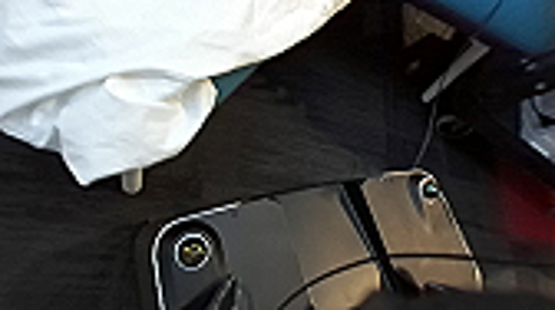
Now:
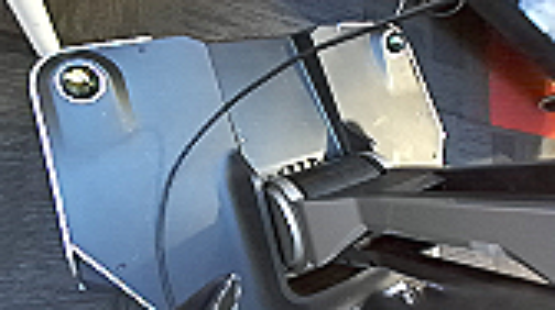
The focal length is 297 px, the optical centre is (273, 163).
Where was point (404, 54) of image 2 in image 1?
[438, 199]
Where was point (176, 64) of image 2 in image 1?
[261, 226]
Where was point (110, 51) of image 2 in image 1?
[212, 218]
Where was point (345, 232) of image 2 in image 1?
out of view
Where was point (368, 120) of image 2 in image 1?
[415, 265]
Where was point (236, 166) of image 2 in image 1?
out of view
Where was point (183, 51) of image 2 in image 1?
[265, 213]
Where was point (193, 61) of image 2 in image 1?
[273, 221]
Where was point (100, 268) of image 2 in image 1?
out of view
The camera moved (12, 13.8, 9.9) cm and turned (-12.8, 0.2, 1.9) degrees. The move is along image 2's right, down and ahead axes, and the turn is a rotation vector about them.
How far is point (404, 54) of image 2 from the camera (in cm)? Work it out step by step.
In image 1: (438, 199)
Lens distortion: small
Without the rotation = (438, 199) rotated by (12.8, -0.2, -1.9) degrees = (437, 127)
Parallax in y = 127 - 54 = 73 px
Pixels from centre = 127 - 163 = -36 px
Depth = (focal length * move down - pixels from centre * move ahead) / parallax = (297 * 13.8 - (-36) * 9.9) / 73 = (4098.6 - (-356.4)) / 73 = 4455 / 73 = 61.0 cm
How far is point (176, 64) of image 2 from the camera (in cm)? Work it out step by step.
In image 1: (261, 226)
Lens distortion: small
Without the rotation = (261, 226) rotated by (12.8, -0.2, -1.9) degrees = (261, 159)
Parallax in y = 159 - 64 = 95 px
Pixels from centre = 159 - 163 = -4 px
Depth = (focal length * move down - pixels from centre * move ahead) / parallax = (297 * 13.8 - (-4) * 9.9) / 95 = (4098.6 - (-39.6)) / 95 = 4138.2 / 95 = 43.6 cm
